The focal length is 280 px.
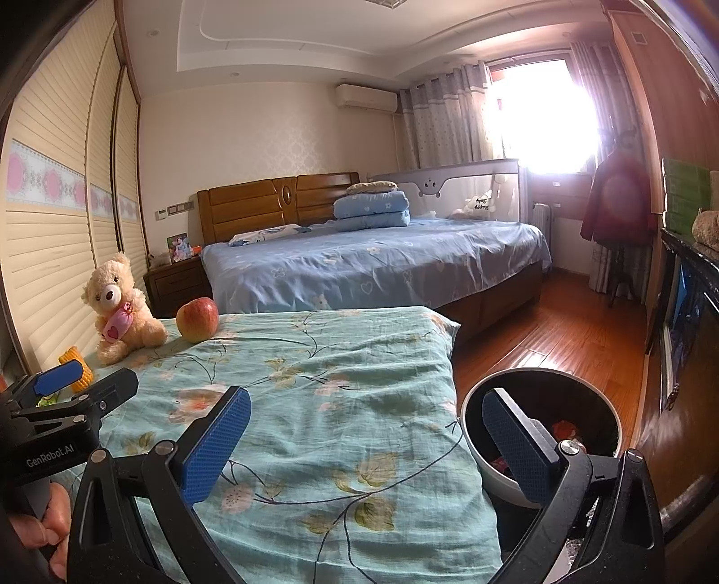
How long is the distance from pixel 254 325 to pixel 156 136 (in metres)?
2.69

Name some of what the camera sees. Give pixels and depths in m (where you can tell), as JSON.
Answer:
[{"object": "bed", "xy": [373, 265], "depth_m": 0.802}, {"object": "curtained window", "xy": [546, 112]}, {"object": "wood floor", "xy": [562, 333], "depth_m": 1.218}]

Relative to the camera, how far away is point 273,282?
2.205 ft

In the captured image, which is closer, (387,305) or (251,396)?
(251,396)

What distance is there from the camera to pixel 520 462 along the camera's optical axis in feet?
0.24

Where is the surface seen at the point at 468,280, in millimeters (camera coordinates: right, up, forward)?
(403, 111, 1023)

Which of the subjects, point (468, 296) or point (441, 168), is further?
point (441, 168)

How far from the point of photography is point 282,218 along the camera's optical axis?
8.329ft

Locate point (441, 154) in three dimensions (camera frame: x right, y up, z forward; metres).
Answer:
(0.857, 1.731, 2.693)

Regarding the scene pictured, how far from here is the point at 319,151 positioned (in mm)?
2646

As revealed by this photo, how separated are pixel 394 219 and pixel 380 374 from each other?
66.53 inches

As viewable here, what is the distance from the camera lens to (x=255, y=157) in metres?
2.30

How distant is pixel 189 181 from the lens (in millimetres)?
2003

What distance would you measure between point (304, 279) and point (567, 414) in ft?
2.10

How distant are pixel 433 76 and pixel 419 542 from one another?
3635 millimetres

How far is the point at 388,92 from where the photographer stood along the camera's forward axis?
2.67 m

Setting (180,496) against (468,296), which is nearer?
(180,496)

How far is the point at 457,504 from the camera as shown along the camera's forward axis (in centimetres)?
15.5
